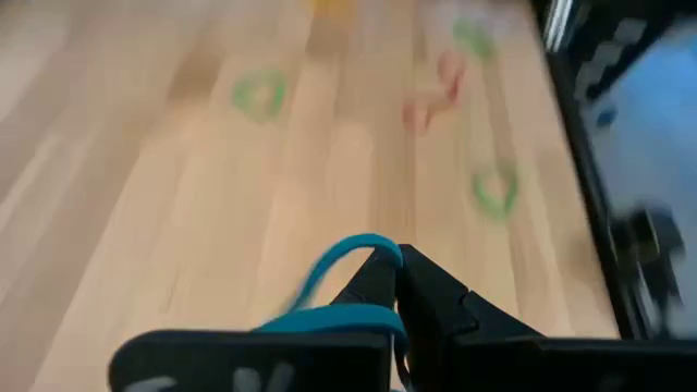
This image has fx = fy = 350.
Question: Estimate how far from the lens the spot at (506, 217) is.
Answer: Roughly 36.0 centimeters

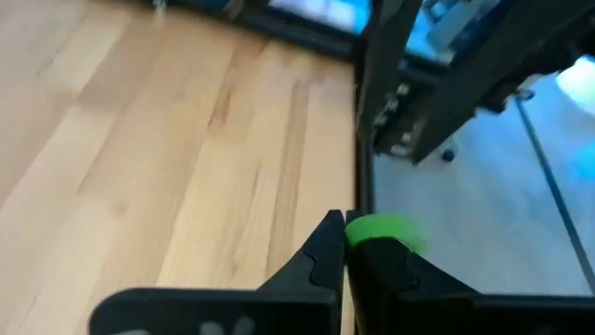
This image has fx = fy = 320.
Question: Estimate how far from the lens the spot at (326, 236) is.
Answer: Roughly 8.2 centimeters

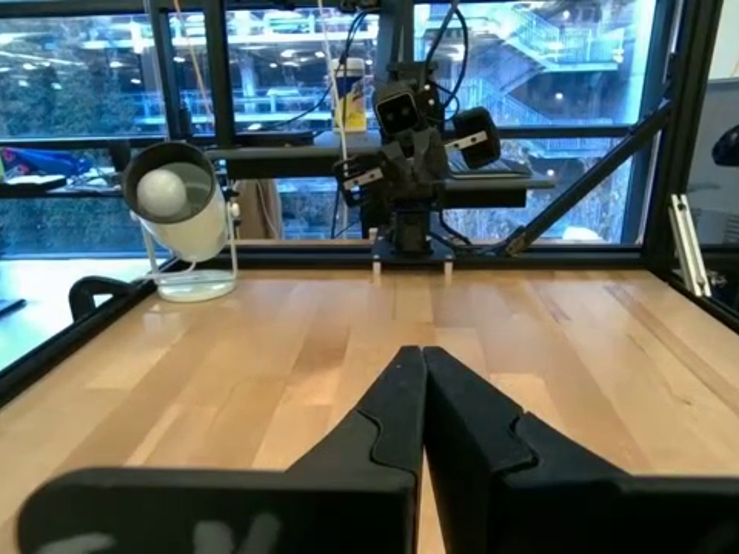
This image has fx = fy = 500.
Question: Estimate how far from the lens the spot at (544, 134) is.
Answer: Roughly 253.3 centimeters

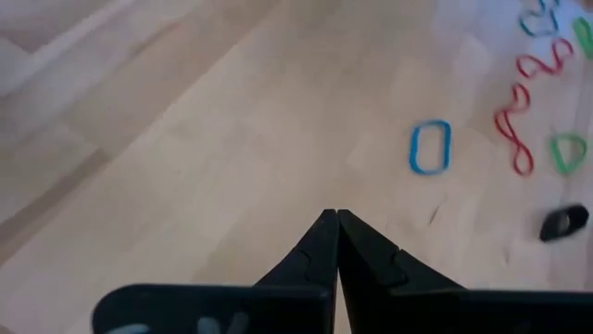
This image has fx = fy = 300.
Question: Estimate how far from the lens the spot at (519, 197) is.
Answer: Roughly 31.7 centimeters

